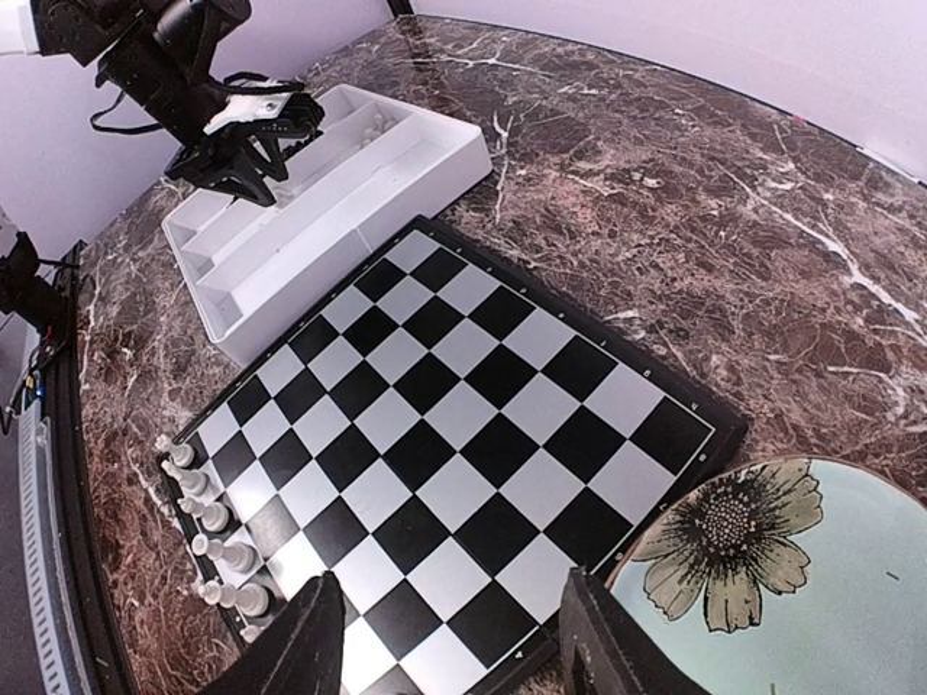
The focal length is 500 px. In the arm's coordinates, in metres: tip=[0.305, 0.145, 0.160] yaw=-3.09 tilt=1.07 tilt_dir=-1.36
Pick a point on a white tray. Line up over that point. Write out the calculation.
White tray: pixel (258, 264)
Where the gripper would land: (535, 624)
Error right in the image ≈ -0.229 m
Error up in the image ≈ 0.298 m
Image right, in the arm's axes = (cos(yaw), sin(yaw)) = (cos(-3.09), sin(-3.09)) = (-0.999, -0.052)
Image up, in the arm's axes = (-sin(yaw), cos(yaw)) = (0.052, -0.999)
Move = error right × image right + error up × image up = -0.229 × (-0.999, -0.052) + 0.298 × (0.052, -0.999) = (0.244, -0.286) m
New position = tip + move = (0.305, 0.145) + (0.244, -0.286) = (0.549, -0.141) m
Length of the move = √(0.244² + (-0.286)²) = 0.376 m
Already lined up (within 0.02 m)? 0.376 ≥ 0.02, so no
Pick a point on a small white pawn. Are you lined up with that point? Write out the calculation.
Small white pawn: pixel (181, 455)
Where the gripper would land: (535, 624)
Error right in the image ≈ -0.238 m
Error up in the image ≈ 0.104 m
Image right, in the arm's axes = (cos(yaw), sin(yaw)) = (cos(-3.09), sin(-3.09)) = (-0.999, -0.052)
Image up, in the arm's axes = (-sin(yaw), cos(yaw)) = (0.052, -0.999)
Move = error right × image right + error up × image up = -0.238 × (-0.999, -0.052) + 0.104 × (0.052, -0.999) = (0.243, -0.092) m
New position = tip + move = (0.305, 0.145) + (0.243, -0.092) = (0.548, 0.053) m
Length of the move = √(0.243² + (-0.092)²) = 0.260 m
Lined up (within 0.02 m)? 0.260 ≥ 0.02, so no
